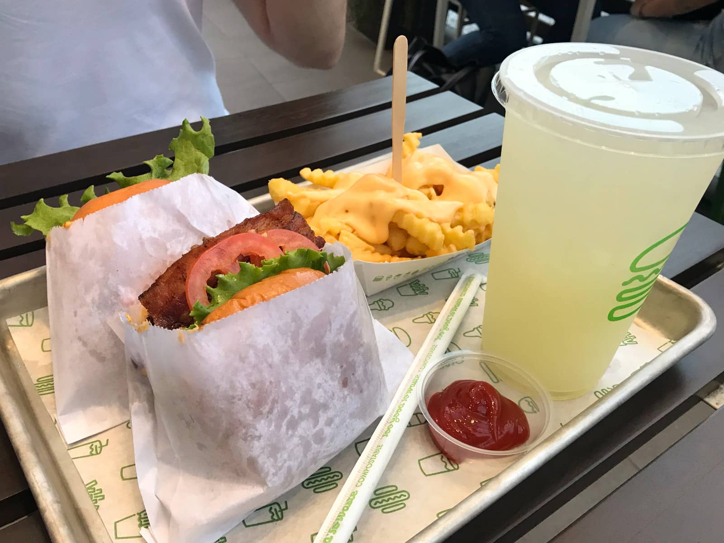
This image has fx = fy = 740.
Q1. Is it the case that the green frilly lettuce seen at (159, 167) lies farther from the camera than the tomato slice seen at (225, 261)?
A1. yep

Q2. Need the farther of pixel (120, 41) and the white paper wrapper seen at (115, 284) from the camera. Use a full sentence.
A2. Looking at pixel (120, 41) and the white paper wrapper seen at (115, 284), the one further back is pixel (120, 41).

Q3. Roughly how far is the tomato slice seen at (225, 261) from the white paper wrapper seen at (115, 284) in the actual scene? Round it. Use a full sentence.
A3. The distance of the tomato slice seen at (225, 261) from the white paper wrapper seen at (115, 284) is about 7 centimetres.

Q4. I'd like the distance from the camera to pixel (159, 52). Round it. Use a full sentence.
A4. The distance between the lens and pixel (159, 52) is 58 centimetres.

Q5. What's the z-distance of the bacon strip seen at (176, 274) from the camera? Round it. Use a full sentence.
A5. Measured from the camera, the bacon strip seen at (176, 274) is 36 centimetres away.

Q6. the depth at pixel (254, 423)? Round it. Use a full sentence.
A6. From the lens, pixel (254, 423) is about 32 centimetres away.

